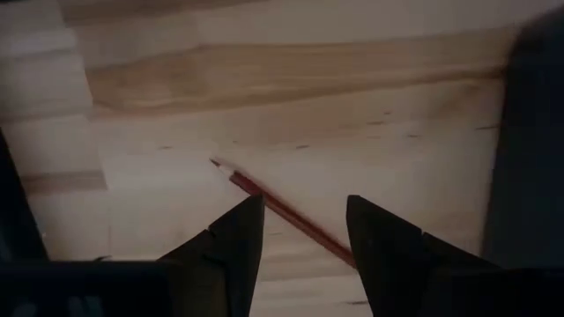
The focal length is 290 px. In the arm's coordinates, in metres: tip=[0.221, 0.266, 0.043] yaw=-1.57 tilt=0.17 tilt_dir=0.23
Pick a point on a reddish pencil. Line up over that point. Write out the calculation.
Reddish pencil: at (286, 212)
Spot straight below the gripper: (305, 176)
Gap right in the picture ~ -0.011 m
Gap up in the picture ~ -0.023 m
Picture right, in the arm's axes = (cos(yaw), sin(yaw)) = (cos(-1.57), sin(-1.57)) = (0.001, -1.000)
Picture up, in the arm's axes = (-sin(yaw), cos(yaw)) = (1.000, 0.001)
Move = gap right * picture right + gap up * picture up = -0.011 * (0.001, -1.000) + (-0.023) * (1.000, 0.001) = (-0.023, 0.011) m
Goal = tip + move = (0.221, 0.266) + (-0.023, 0.011) = (0.198, 0.277) m
Distance to move = sqrt((-0.023)**2 + 0.011**2) = 0.025 m
Lined up already (within 0.02 m)? 0.025 >= 0.02, so no
